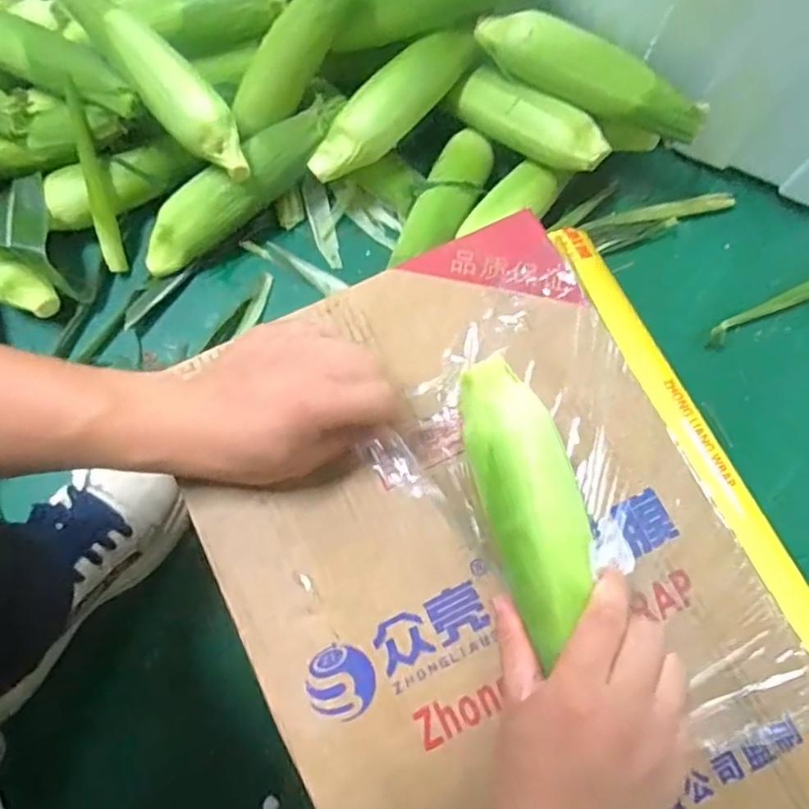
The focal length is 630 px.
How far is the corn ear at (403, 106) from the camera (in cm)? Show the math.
Edges: (318, 179), (466, 30)
Actual size ~ 20.1 cm
Size in pixels = sqrt((466 - 318)**2 + (179 - 30)**2) = 210 px
Depth = focal length * actual size / size in pixels = 630 * 20.1 / 210 = 60.3 cm
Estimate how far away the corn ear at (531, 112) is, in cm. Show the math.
Edges: (458, 86), (603, 159)
Actual size ~ 15.7 cm
Size in pixels = sqrt((603 - 458)**2 + (159 - 86)**2) = 162 px
Depth = focal length * actual size / size in pixels = 630 * 15.7 / 162 = 61.1 cm
